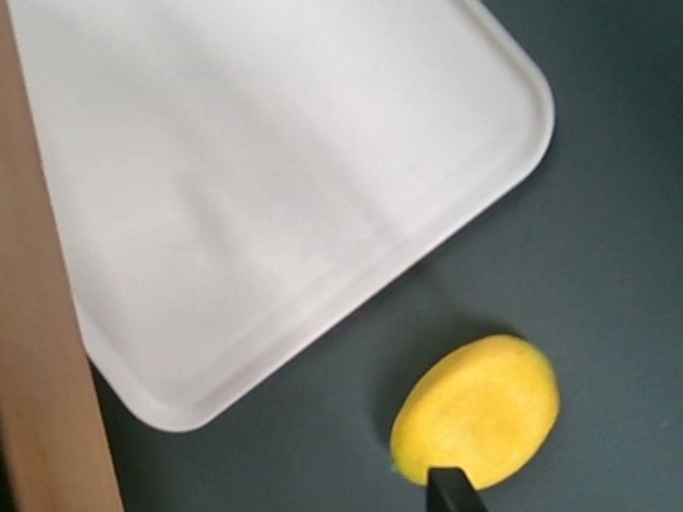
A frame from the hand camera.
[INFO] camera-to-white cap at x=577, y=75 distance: no white cap visible
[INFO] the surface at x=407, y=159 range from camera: 0.356 m
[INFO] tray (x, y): x=266, y=144
